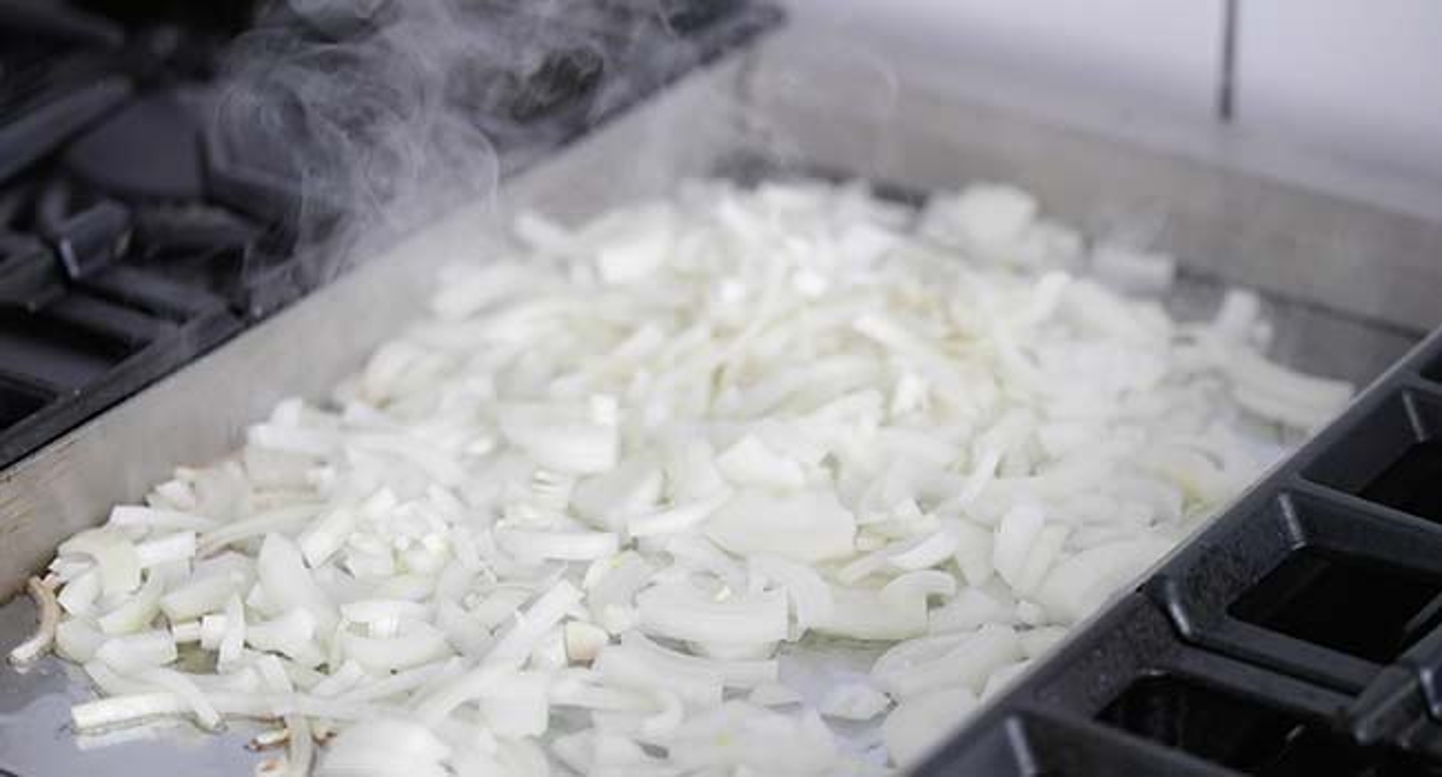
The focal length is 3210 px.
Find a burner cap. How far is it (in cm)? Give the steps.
Pixel: (143, 152)
Edge pixels: (65, 163), (198, 145)
Apparent size = sqrt((198 - 65)**2 + (163 - 145)**2) = 134 px
Physical size ~ 8.5 cm
Distance from the camera = focal length * physical size / apparent size = 3210 * 8.5 / 134 = 203.6 cm
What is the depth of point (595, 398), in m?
1.81
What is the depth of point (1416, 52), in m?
1.95
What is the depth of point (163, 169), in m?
2.02
